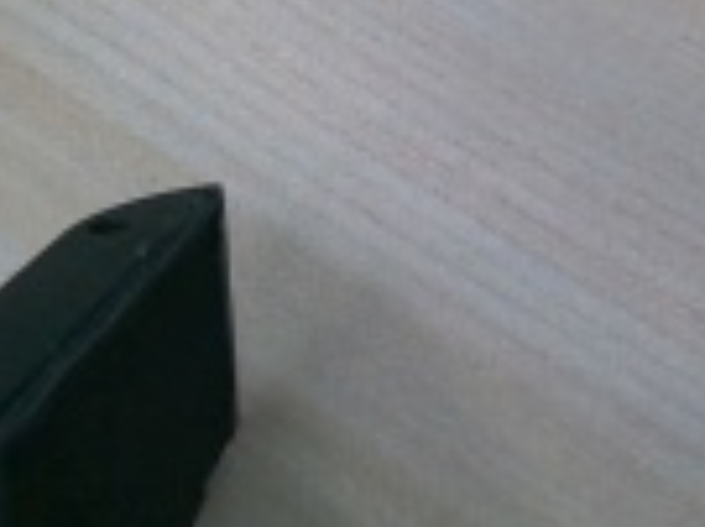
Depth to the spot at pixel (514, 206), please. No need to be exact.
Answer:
about 11 centimeters
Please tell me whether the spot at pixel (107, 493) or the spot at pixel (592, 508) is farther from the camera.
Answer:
the spot at pixel (592, 508)
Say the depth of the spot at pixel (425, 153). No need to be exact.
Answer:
about 12 centimeters
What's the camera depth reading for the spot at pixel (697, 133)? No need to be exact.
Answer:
about 11 centimeters
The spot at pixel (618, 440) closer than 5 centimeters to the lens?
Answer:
no
